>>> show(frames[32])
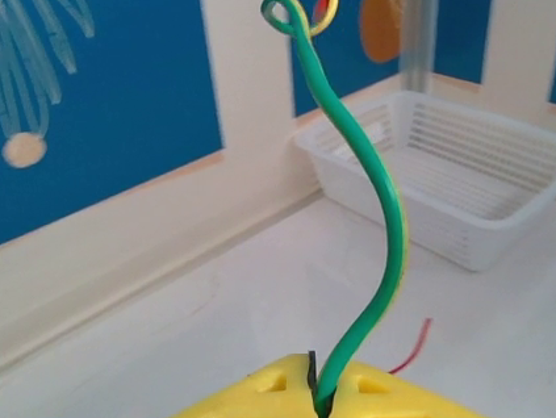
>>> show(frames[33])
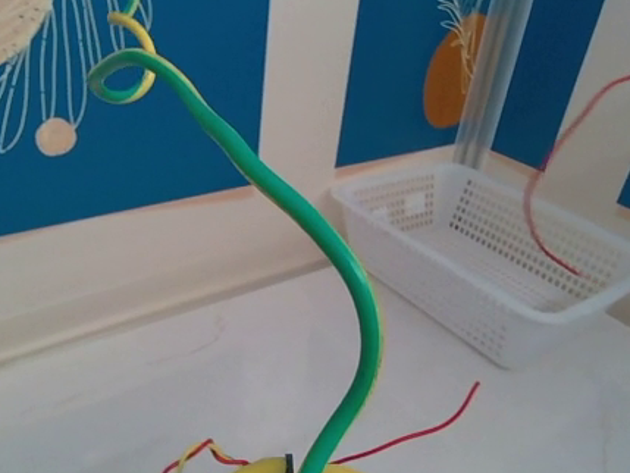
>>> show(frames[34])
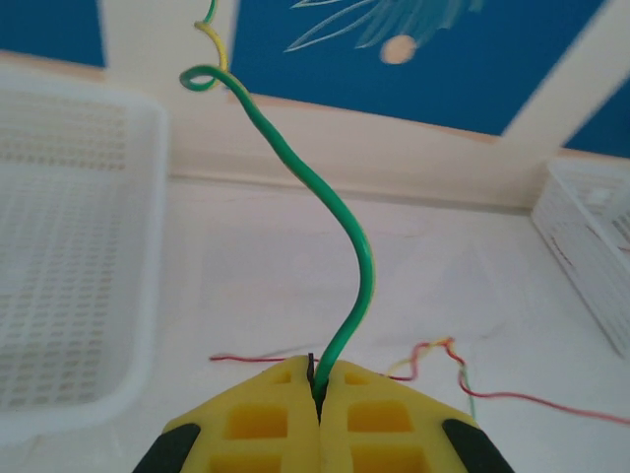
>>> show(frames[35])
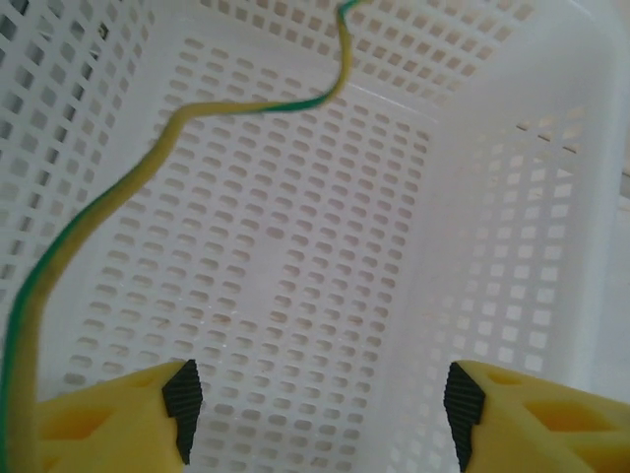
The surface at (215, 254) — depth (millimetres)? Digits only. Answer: 220
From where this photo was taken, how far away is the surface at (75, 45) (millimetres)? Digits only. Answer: 167
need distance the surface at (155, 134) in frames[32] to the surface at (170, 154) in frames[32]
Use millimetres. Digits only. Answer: 34
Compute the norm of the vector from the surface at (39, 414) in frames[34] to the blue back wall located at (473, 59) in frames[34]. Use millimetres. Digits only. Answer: 541
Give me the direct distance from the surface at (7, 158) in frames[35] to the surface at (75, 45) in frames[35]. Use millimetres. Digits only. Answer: 58
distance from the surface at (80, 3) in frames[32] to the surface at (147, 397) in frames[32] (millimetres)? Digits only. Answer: 390
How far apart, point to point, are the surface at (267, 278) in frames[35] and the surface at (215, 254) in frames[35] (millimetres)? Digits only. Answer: 33
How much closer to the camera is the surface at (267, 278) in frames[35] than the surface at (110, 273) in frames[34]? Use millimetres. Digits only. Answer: 167
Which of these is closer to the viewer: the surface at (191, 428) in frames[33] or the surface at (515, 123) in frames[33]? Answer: surface at (191, 428) in frames[33]
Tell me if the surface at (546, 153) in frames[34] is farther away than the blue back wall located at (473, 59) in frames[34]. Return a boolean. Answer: True
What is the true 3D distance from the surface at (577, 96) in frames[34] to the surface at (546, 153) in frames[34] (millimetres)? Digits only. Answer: 109
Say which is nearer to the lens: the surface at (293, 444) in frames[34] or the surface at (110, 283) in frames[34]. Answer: surface at (293, 444) in frames[34]
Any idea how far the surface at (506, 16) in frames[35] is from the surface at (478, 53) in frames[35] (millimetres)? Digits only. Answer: 24
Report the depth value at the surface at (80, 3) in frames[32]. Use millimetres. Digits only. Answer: 505
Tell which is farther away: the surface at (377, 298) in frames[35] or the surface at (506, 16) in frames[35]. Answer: surface at (377, 298) in frames[35]
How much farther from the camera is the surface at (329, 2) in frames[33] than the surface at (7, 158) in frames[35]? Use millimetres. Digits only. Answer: 503
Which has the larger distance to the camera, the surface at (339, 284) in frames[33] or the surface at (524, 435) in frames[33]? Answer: surface at (339, 284) in frames[33]
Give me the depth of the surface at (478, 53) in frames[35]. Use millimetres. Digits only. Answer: 212
